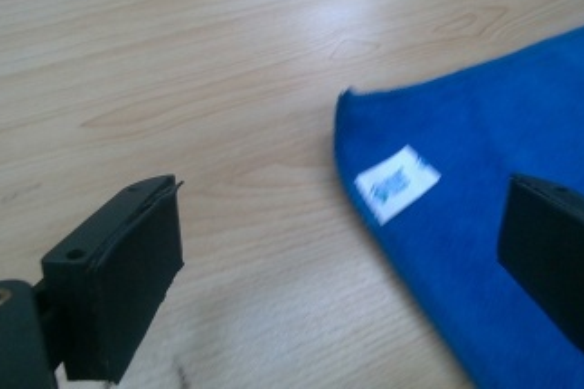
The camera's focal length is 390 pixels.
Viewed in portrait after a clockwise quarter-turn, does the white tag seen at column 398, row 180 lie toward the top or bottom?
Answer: bottom
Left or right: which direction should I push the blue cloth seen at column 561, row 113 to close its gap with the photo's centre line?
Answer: left
